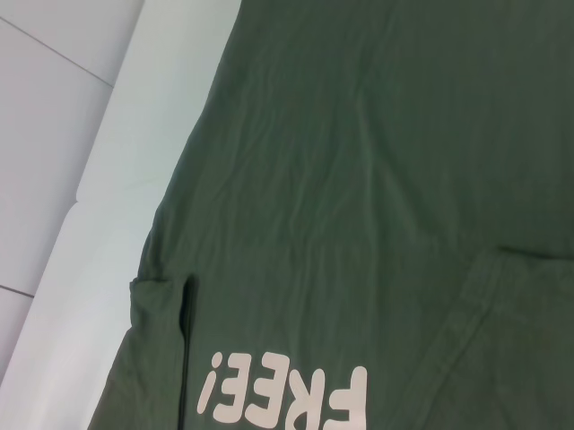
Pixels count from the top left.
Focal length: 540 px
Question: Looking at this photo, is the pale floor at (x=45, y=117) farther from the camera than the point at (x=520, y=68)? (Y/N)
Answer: Y

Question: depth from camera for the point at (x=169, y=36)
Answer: Looks like 86.6 cm.

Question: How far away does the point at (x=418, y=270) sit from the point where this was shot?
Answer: I'd estimate 36.0 cm.

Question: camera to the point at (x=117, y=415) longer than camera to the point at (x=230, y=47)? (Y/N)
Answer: N

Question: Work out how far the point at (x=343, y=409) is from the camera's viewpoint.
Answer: That's 35.7 cm.

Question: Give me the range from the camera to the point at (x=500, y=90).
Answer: It's roughly 37.4 cm from the lens.

